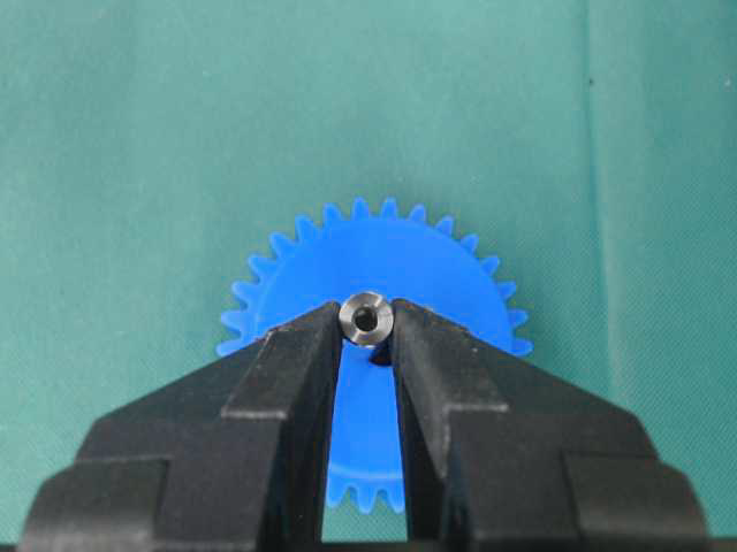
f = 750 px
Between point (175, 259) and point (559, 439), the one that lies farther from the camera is point (175, 259).
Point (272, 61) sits 11 in from the camera.
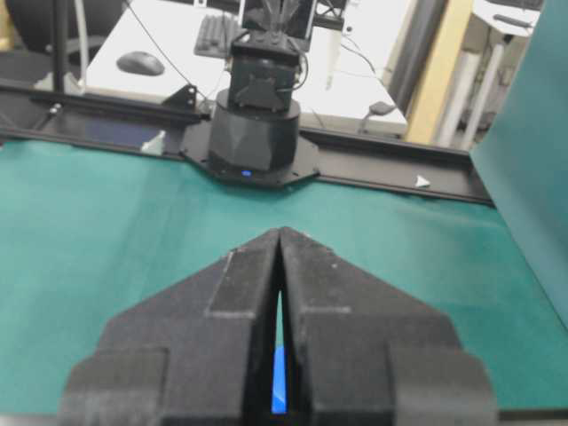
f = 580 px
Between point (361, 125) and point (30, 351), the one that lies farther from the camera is point (361, 125).
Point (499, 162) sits 32 in from the camera.
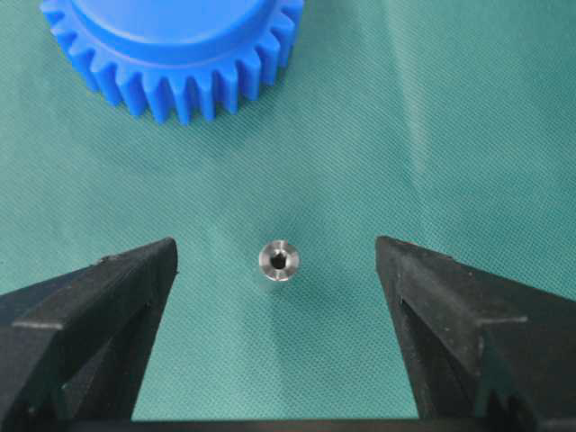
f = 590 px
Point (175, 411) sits 7 in from the camera.
